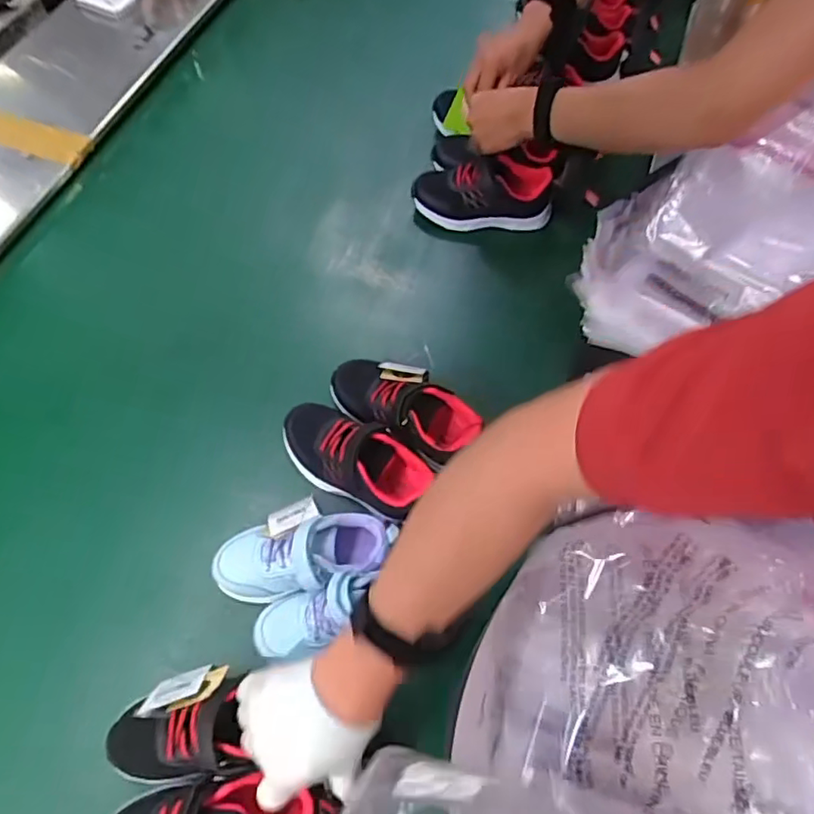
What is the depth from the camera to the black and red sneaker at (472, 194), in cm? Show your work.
Edges: (410, 194), (552, 193)
Real size across the view ≈ 21.0 cm
Size in the image = √((552 − 410)² + (194 − 193)²) = 142 px
Focal length ≈ 590 px
Depth = focal length × real size ÷ size in the image = 590 × 21.0 ÷ 142 = 87.3 cm
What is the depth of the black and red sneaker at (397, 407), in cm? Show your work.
Edges: (340, 364), (470, 443)
Real size across the view ≈ 17.2 cm
Size in the image = √((470 − 340)² + (443 − 364)²) = 152 px
Depth = focal length × real size ÷ size in the image = 590 × 17.2 ÷ 152 = 66.8 cm
